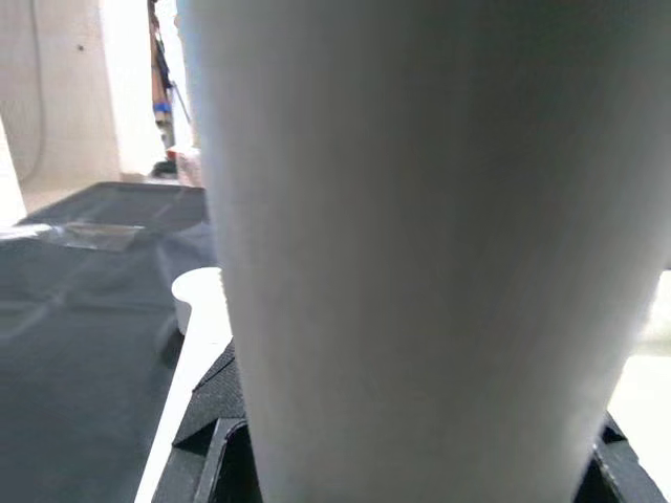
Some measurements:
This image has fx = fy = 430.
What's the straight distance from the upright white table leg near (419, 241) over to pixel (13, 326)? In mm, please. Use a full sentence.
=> The estimated distance from pixel (13, 326) to the upright white table leg near (419, 241) is 371 millimetres.
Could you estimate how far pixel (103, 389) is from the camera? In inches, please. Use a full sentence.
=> The z-distance from the camera to pixel (103, 389) is 10.3 inches.
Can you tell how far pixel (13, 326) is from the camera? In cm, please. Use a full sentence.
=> Pixel (13, 326) has a depth from the camera of 31.2 centimetres.
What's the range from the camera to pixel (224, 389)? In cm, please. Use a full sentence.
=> From the lens, pixel (224, 389) is about 7.2 centimetres away.
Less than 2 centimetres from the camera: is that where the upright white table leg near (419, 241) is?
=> Nope.
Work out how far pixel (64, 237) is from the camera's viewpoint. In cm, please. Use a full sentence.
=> The depth of pixel (64, 237) is 46.0 centimetres.
